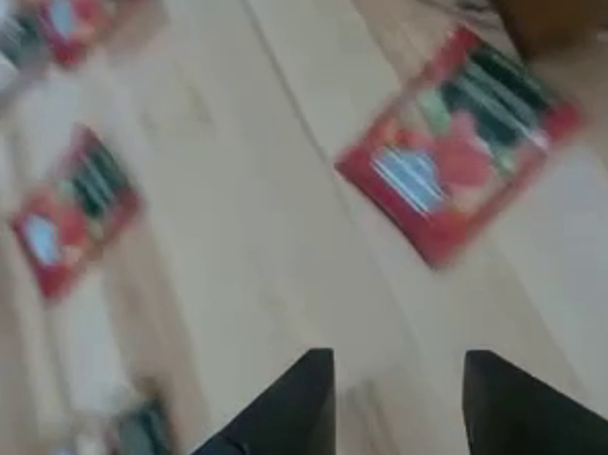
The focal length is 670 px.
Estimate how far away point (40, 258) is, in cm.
35.6
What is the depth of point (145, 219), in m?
0.328
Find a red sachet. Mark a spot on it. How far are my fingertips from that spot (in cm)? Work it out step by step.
Where the fingertips would meet: at (399, 371), depth ≈ 10.9 cm
Red sachet: at (460, 141), depth ≈ 25.2 cm
Ahead = object depth − fingertip depth = 25.2 − 10.9 = 14.3 cm
Right of the fingertips ≈ 3.7 cm
Down from the fingertips ≈ -6.2 cm
Straight-line distance = √(ahead² + right² + down²) = √(14.3² + 3.7² + (-6.2)²) = 16.0 cm
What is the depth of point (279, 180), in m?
0.293
